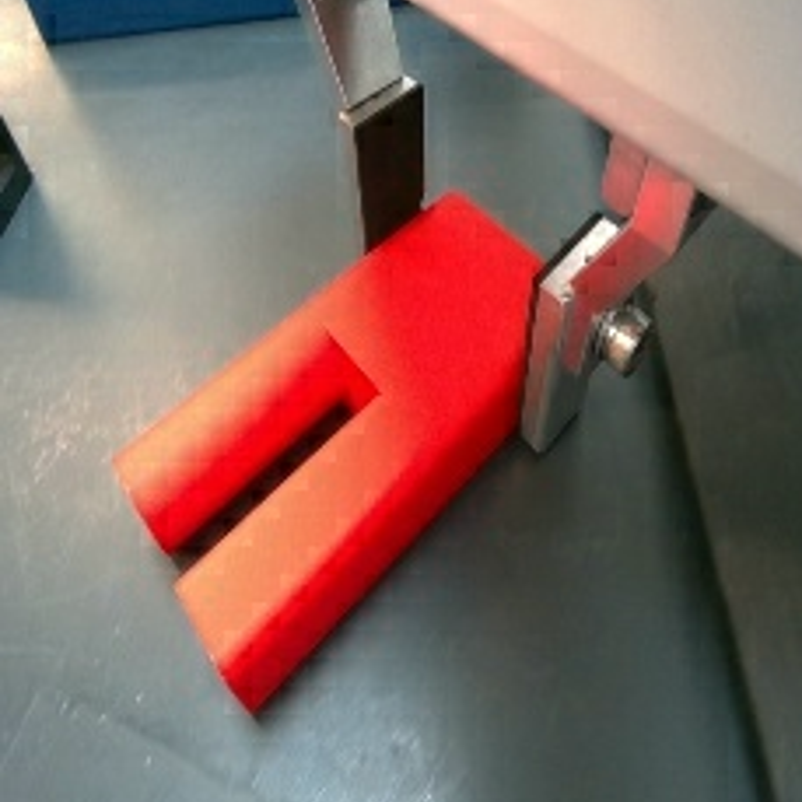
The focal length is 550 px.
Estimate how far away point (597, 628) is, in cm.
11.5
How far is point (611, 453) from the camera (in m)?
0.135
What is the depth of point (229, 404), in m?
0.133
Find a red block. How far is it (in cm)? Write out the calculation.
Pixel: (425, 337)
Endpoints: (249, 352), (430, 517)
Apparent size = √((430 − 249)² + (517 − 352)²) = 245 px
Physical size ≈ 5.7 cm
Depth = focal length × physical size / apparent size = 550 × 5.7 / 245 = 12.8 cm
